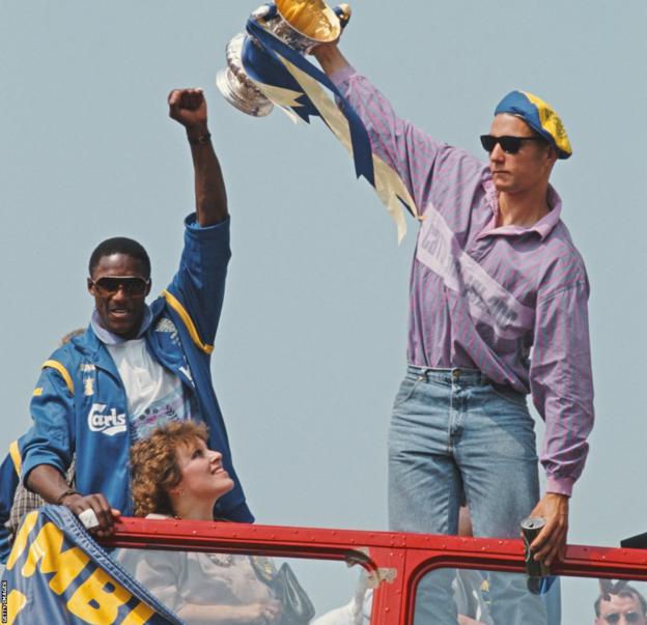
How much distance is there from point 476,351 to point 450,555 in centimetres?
125

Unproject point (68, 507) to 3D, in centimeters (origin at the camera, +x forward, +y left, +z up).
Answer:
(1295, 95, -73)

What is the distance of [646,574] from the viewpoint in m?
12.5

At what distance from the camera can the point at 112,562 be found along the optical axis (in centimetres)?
1250

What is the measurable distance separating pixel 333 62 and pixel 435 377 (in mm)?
1689

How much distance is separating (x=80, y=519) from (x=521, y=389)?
1958 millimetres

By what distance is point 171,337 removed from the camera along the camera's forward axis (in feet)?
50.0

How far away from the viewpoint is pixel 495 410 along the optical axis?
44.3ft

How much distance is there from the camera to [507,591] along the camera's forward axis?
12430 millimetres

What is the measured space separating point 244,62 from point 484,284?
218 cm

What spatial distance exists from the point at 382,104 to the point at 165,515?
6.40 feet

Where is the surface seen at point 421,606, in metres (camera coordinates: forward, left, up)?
(12.38, -0.35, -1.05)

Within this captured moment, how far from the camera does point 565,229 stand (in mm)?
13625

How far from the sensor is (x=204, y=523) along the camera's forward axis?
41.5ft

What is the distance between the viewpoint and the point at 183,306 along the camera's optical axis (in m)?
15.4

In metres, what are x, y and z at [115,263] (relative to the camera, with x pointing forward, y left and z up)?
(15.24, 0.91, 0.21)

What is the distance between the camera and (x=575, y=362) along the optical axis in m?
13.1

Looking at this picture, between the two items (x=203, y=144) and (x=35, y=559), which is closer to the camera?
(x=35, y=559)

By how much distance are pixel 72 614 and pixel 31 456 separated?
5.75 feet

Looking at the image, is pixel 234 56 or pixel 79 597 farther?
pixel 234 56

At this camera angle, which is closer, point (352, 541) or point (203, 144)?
point (352, 541)
